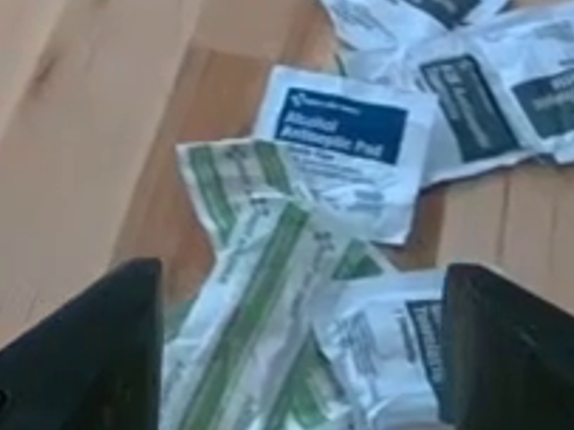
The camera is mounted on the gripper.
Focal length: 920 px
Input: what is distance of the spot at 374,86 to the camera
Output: 28.2 cm
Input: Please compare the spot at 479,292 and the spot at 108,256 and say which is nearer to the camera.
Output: The spot at 479,292
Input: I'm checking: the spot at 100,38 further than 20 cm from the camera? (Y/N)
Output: Y
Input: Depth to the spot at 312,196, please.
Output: 26.4 cm
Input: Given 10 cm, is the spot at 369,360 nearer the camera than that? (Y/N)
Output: N
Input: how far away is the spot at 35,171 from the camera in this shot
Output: 26.5 cm
